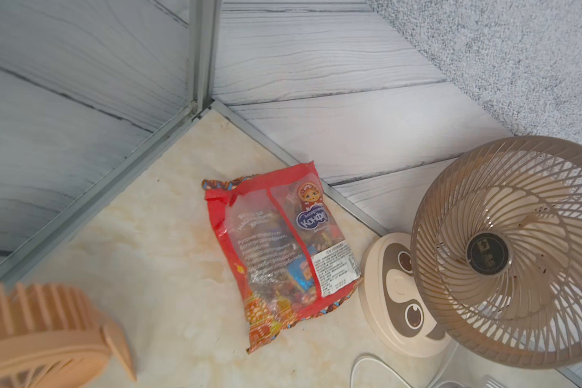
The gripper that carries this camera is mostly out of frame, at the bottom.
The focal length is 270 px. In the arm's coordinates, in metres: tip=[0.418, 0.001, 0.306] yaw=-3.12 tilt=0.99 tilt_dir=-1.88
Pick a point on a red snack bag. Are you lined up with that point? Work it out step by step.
Red snack bag: at (285, 246)
Spot straight below the gripper: (204, 374)
Offset right in the image ≈ 0.078 m
Offset up in the image ≈ 0.148 m
Image right, in the arm's axes = (cos(yaw), sin(yaw)) = (cos(-3.12), sin(-3.12)) = (-1.000, -0.022)
Image up, in the arm's axes = (-sin(yaw), cos(yaw)) = (0.022, -1.000)
Move = offset right × image right + offset up × image up = 0.078 × (-1.000, -0.022) + 0.148 × (0.022, -1.000) = (-0.075, -0.150) m
Goal = tip + move = (0.418, 0.001) + (-0.075, -0.150) = (0.343, -0.149) m
Length of the move = √((-0.075)² + (-0.150)²) = 0.168 m
Lined up (within 0.02 m)? 0.168 ≥ 0.02, so no
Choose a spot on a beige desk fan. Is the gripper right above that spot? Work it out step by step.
Beige desk fan: at (539, 245)
Spot straight below the gripper: (204, 374)
Offset right in the image ≈ 0.285 m
Offset up in the image ≈ 0.113 m
Image right, in the arm's axes = (cos(yaw), sin(yaw)) = (cos(-3.12), sin(-3.12)) = (-1.000, -0.022)
Image up, in the arm's axes = (-sin(yaw), cos(yaw)) = (0.022, -1.000)
Move = offset right × image right + offset up × image up = 0.285 × (-1.000, -0.022) + 0.113 × (0.022, -1.000) = (-0.283, -0.119) m
Goal = tip + move = (0.418, 0.001) + (-0.283, -0.119) = (0.135, -0.118) m
Length of the move = √((-0.283)² + (-0.119)²) = 0.307 m
Lined up (within 0.02 m)? 0.307 ≥ 0.02, so no
